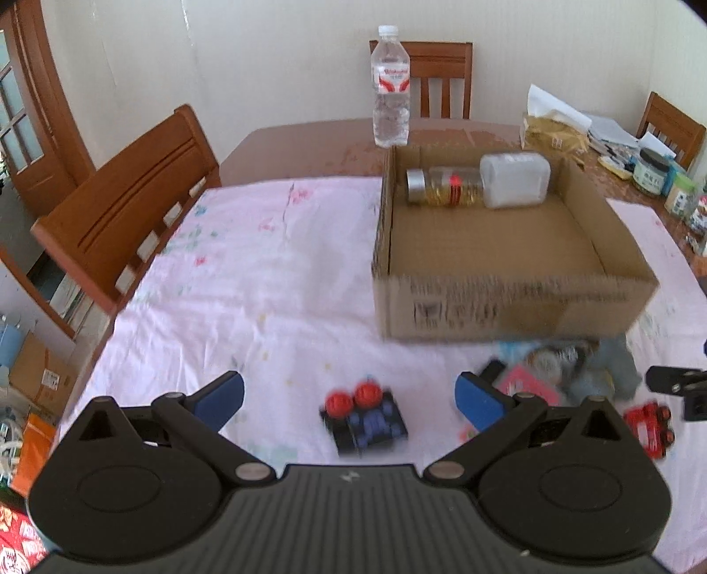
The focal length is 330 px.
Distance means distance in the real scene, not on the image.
- Distance (the spot at [344, 229], the spot at [259, 47]): 117.5 cm
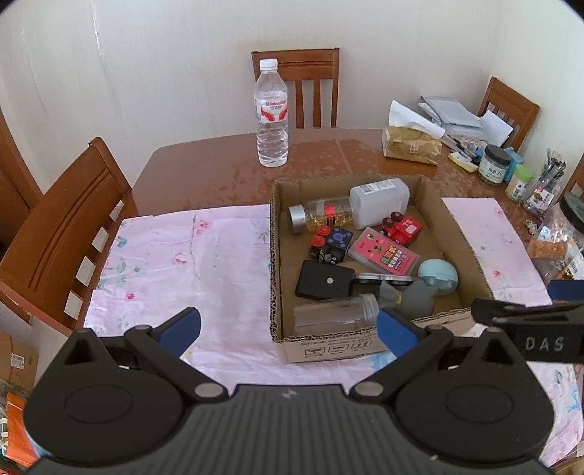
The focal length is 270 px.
- Distance (the spot at [360, 308], the spot at [428, 38]): 140.7 cm
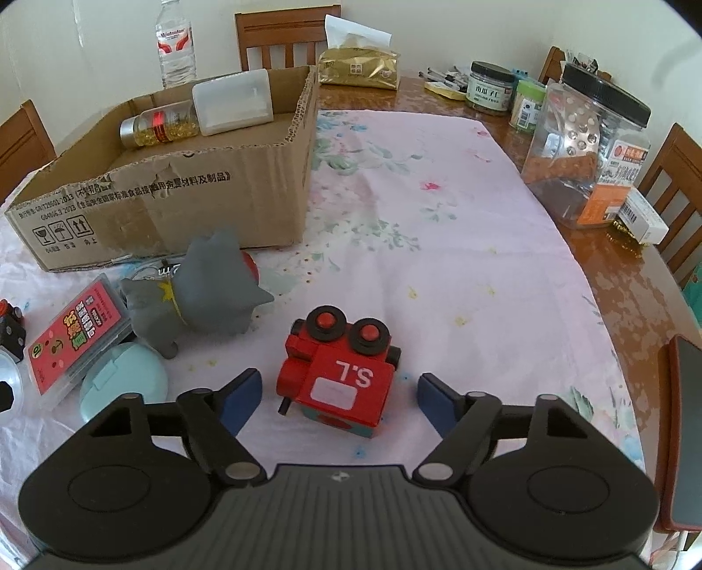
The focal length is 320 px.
- Distance (the spot at [472, 297], the spot at [441, 337]): 3.9 cm
